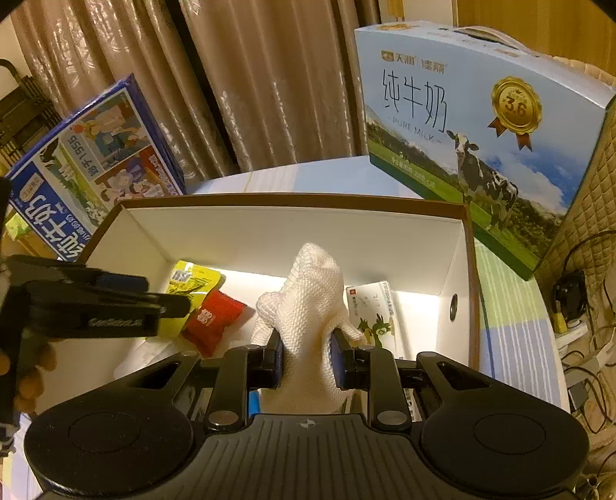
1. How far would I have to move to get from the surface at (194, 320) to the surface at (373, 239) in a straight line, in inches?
approx. 7 inches
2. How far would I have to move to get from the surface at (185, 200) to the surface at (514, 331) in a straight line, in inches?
approx. 13 inches
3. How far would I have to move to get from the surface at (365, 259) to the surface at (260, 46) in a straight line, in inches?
approx. 45 inches
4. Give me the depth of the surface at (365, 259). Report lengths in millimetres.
approx. 239 millimetres
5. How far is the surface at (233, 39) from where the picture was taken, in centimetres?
approx. 91 centimetres
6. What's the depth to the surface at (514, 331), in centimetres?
approx. 22 centimetres
